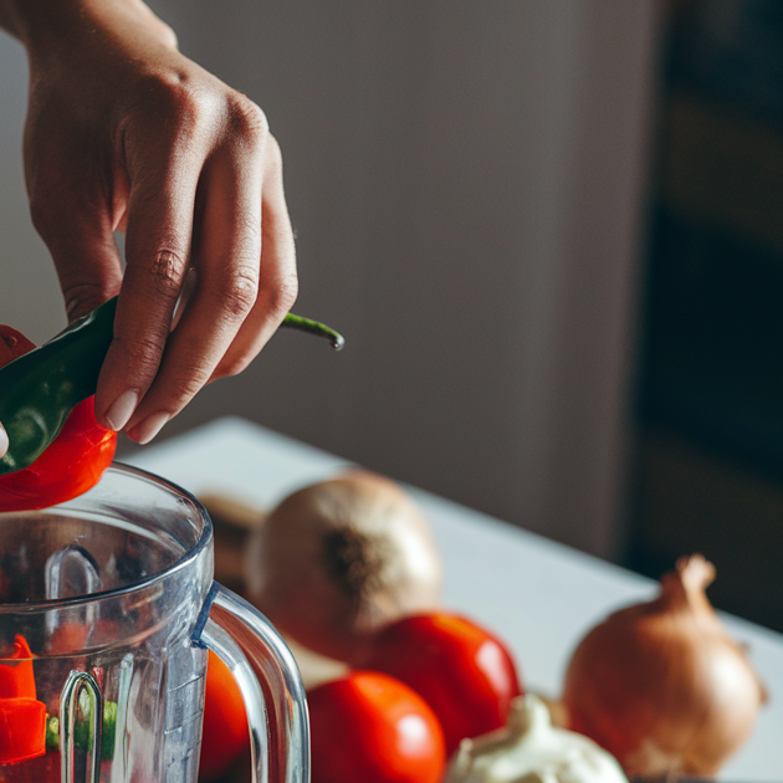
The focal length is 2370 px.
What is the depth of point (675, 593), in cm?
104.6
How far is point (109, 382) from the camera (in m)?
0.741
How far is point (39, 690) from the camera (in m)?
0.730
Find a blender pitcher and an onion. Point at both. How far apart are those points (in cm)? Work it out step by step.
Blender pitcher: pixel (11, 760), depth ~ 73.6 cm
Onion: pixel (665, 682), depth ~ 102.8 cm
Offset in the image plane ~ 26.8 cm
Depth offset = 102.8 - 73.6 = 29.2 cm
Distance = sqrt(offset in the image plane**2 + depth offset**2) = sqrt(26.8**2 + 29.2**2) = 39.6 cm
